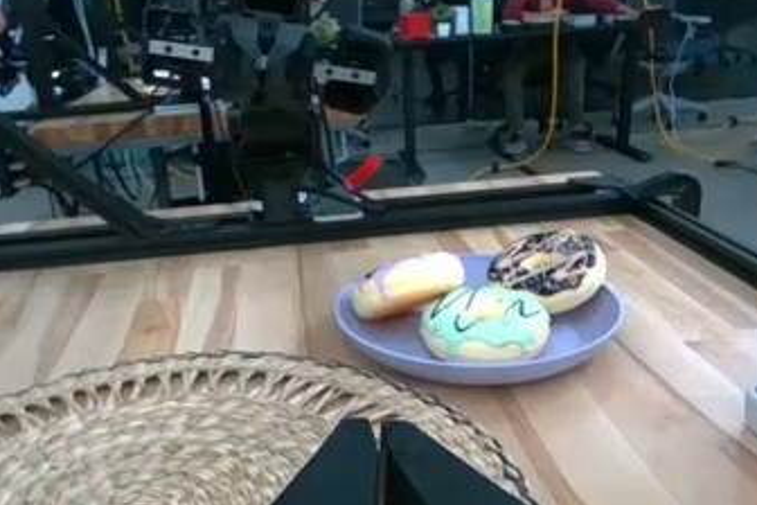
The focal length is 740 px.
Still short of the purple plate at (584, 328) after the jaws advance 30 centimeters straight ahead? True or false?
True.
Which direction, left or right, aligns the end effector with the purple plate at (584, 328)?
Right.
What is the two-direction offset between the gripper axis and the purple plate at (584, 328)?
Right by 16.7 centimeters, down by 11.1 centimeters.
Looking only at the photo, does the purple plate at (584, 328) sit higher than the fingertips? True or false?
True.
